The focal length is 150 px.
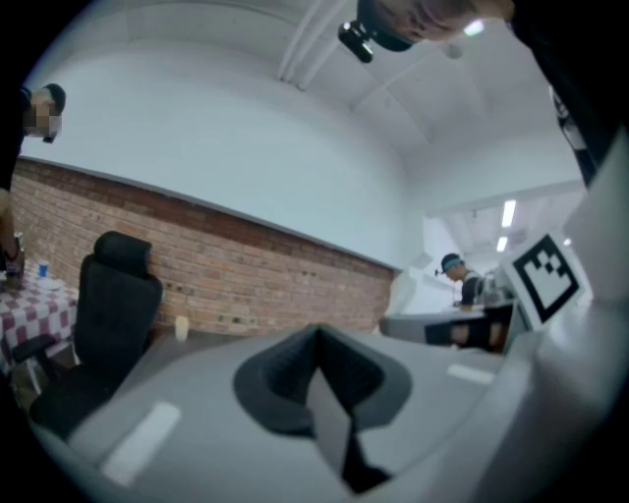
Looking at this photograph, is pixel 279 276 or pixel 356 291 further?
pixel 356 291

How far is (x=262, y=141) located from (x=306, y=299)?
103.8 cm

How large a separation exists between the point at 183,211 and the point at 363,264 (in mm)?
1347

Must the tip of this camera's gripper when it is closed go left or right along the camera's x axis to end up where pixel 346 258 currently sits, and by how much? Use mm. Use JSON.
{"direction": "right", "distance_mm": 243}

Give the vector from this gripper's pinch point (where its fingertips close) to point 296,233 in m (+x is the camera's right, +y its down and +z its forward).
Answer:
(-0.120, -0.158, 0.755)

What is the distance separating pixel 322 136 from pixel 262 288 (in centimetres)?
120.4

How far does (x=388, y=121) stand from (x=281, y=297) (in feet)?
7.24

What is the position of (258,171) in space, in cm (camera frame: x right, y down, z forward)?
(-31.0, -43.9, 73.2)

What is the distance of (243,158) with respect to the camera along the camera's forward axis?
27.06 inches

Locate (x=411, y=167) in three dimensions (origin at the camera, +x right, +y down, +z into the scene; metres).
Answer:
(1.350, -1.178, 1.713)

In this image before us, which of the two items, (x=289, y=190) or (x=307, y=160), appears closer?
(x=289, y=190)

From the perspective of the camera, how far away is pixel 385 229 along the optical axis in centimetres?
130.1

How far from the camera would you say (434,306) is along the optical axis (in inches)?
92.47

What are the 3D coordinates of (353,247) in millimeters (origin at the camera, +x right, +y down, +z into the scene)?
(272, -28, 1043)

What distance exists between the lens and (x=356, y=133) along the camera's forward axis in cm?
125.9

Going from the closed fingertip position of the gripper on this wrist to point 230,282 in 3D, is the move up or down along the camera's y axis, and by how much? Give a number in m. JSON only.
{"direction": "down", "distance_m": 0.118}

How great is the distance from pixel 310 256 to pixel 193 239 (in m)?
0.71

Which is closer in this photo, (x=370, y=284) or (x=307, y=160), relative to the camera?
(x=307, y=160)

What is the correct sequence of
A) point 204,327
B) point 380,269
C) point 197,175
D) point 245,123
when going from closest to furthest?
point 197,175
point 204,327
point 245,123
point 380,269

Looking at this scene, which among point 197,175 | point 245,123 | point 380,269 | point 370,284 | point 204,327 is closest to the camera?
point 197,175

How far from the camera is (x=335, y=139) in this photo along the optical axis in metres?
1.08

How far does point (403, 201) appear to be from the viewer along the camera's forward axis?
1.60 meters

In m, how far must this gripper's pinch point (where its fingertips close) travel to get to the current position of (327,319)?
1.03

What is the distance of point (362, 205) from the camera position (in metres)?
1.15

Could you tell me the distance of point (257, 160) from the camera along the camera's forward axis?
0.73m

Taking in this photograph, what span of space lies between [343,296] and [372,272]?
417 mm

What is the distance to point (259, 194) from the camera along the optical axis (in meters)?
0.73
